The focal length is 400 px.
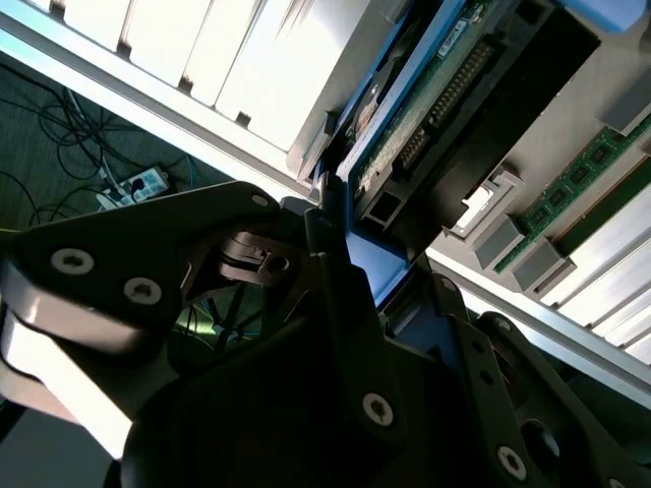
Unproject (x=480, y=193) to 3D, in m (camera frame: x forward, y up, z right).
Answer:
(0.250, 0.031, 0.097)

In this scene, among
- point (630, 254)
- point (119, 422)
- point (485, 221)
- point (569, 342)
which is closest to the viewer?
point (119, 422)

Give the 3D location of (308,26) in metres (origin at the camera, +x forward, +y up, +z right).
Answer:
(0.223, 0.120, -0.009)

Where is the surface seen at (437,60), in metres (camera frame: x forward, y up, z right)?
(0.119, 0.054, 0.034)

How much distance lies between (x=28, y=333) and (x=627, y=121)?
0.272m

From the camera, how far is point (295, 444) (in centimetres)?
6.2

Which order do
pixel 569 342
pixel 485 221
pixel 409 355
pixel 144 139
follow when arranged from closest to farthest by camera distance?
pixel 409 355 → pixel 485 221 → pixel 569 342 → pixel 144 139

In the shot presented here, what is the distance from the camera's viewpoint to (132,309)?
0.215 feet

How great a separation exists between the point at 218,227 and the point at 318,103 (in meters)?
0.169

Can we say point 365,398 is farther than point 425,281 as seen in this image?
No

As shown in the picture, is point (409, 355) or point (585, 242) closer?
point (409, 355)

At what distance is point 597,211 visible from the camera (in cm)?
26.0

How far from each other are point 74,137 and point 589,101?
127.7 centimetres

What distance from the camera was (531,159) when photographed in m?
0.248

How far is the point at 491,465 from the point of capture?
0.067 meters

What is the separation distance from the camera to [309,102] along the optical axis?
245 mm

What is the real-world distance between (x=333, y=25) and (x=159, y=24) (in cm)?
9.9

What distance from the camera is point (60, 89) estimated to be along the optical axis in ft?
3.506

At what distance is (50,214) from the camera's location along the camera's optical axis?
4.195ft

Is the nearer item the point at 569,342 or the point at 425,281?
the point at 425,281

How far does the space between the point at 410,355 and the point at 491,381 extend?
0.018 meters

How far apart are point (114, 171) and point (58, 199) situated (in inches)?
9.05

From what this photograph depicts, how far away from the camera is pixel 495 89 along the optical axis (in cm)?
9.7
